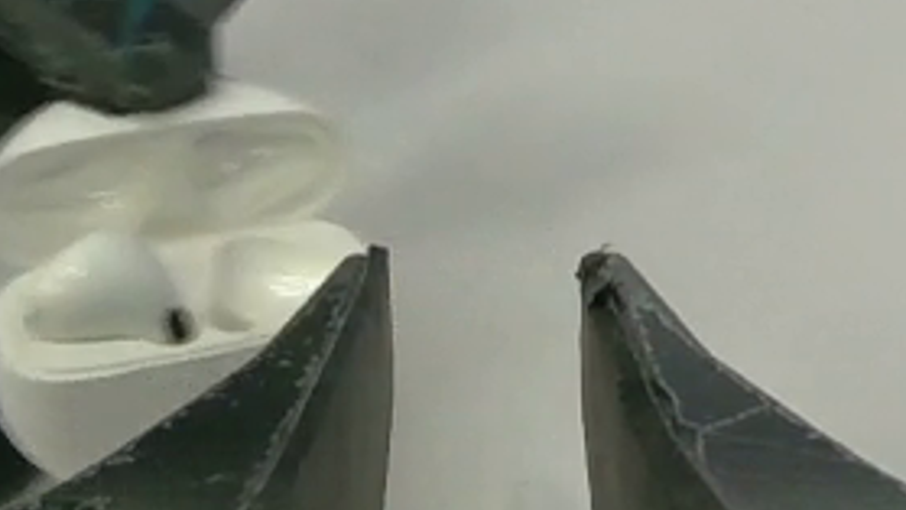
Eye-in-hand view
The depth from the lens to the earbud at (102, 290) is 14.5 centimeters.
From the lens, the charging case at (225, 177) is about 16.0 centimeters away.
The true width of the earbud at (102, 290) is 1.7 centimeters.
